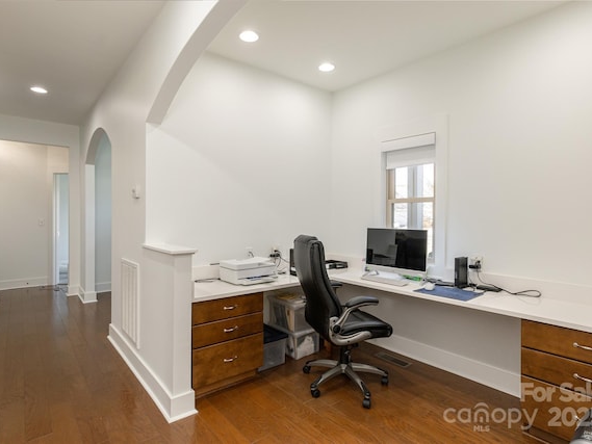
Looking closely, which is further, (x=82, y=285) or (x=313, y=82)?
(x=82, y=285)

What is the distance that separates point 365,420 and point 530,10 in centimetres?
306

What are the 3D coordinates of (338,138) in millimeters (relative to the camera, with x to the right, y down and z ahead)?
(495, -969, 3991)

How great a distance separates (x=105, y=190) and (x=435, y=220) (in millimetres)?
5307

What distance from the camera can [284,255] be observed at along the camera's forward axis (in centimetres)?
367

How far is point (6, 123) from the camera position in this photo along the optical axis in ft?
16.0

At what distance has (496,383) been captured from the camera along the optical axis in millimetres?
2646

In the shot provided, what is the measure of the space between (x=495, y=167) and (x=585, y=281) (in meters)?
0.99

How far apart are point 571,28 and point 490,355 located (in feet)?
7.94

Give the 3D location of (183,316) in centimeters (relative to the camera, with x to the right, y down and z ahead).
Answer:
(-74, 63, 226)

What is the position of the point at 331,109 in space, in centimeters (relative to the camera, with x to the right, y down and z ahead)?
(42, -133, 407)

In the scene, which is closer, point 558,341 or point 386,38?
point 558,341

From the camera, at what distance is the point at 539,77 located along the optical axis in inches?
98.3

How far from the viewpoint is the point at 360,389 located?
8.15 ft

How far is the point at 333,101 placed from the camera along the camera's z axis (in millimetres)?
4060

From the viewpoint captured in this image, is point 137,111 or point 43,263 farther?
point 43,263

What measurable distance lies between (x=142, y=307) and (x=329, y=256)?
209cm

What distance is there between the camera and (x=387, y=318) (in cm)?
345

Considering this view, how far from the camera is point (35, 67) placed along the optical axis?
10.8 ft

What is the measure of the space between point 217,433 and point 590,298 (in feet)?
8.28

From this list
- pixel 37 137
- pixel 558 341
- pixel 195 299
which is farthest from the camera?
pixel 37 137

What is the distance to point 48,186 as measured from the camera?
6.27 m

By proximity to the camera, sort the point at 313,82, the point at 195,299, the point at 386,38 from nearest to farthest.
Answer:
the point at 195,299
the point at 386,38
the point at 313,82
